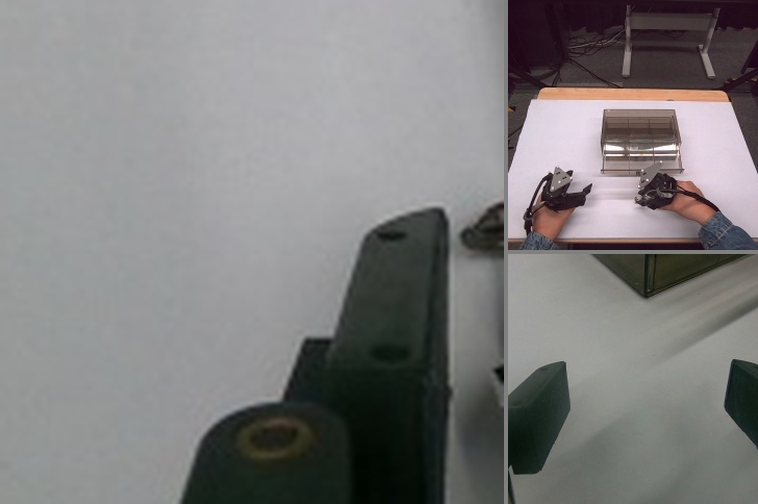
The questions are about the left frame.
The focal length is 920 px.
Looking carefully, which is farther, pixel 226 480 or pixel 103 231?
pixel 103 231

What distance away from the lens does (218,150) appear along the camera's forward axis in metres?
0.13

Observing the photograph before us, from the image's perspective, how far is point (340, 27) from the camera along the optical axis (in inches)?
5.11

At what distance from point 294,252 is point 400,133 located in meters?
0.02

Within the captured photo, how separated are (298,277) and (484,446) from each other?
0.108ft

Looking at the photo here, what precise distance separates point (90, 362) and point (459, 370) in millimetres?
48

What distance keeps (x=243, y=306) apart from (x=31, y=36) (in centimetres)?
5.1

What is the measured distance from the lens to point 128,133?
5.30 inches

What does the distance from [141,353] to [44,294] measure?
1.6 centimetres

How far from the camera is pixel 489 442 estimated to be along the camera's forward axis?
0.11 meters

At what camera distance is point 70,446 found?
12.8 centimetres

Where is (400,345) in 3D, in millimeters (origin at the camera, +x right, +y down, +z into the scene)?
(12, 8, 74)

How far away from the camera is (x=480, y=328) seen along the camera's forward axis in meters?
0.12

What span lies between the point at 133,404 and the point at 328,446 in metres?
0.06

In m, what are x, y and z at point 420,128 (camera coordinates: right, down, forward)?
(0.023, -0.017, 0.124)

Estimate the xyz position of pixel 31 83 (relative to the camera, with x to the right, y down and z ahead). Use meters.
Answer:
(-0.030, -0.024, 0.140)

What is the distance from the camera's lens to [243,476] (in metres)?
0.07

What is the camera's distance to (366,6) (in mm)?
130

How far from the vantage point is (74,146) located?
136 mm
